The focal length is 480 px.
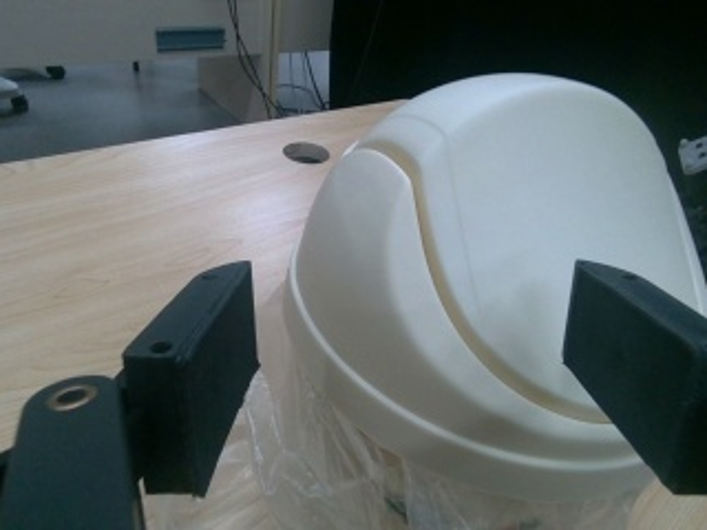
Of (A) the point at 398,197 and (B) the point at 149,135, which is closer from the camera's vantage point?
(A) the point at 398,197

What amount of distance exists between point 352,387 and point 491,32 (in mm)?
1283

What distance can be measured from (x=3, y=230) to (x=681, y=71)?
3.590 ft

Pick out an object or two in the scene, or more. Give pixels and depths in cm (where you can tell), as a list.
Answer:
- lid [493,266]
- crinkly bag [334,486]: 14.6 cm

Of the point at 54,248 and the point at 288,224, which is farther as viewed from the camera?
the point at 288,224

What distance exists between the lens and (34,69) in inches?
78.24

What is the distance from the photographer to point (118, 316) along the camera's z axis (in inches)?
12.03

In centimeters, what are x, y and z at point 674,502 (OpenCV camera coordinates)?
(18.0, 13.3, 26.3)

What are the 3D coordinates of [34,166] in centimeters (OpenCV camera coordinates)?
(-28.1, -8.7, 42.4)

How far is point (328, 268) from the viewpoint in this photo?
133 millimetres

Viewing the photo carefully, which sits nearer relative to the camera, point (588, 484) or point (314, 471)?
point (588, 484)

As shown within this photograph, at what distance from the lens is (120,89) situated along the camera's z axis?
198.4 centimetres

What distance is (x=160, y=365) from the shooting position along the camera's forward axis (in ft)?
0.22

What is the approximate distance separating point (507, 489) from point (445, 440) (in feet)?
0.07

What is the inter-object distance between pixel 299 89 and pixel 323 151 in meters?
1.57

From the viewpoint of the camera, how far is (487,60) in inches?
48.43

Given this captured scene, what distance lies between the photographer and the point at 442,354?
114 mm

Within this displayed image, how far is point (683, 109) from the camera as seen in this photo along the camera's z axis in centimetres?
91.5
